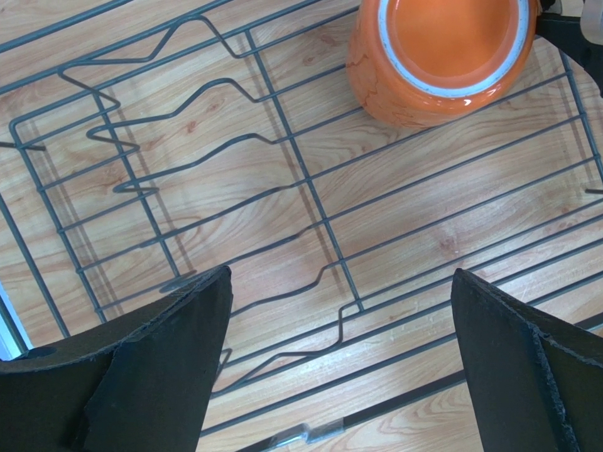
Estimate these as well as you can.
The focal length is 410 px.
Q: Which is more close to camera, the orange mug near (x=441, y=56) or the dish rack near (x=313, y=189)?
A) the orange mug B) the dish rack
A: A
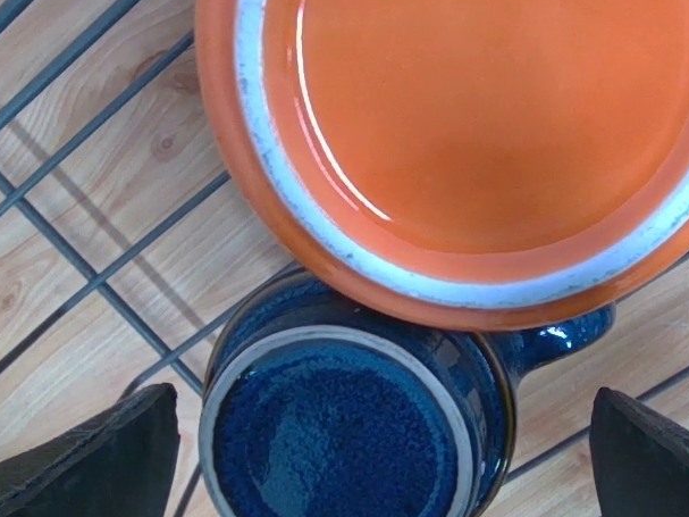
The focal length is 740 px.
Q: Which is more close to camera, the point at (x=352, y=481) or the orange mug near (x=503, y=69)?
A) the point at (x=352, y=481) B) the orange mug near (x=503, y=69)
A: B
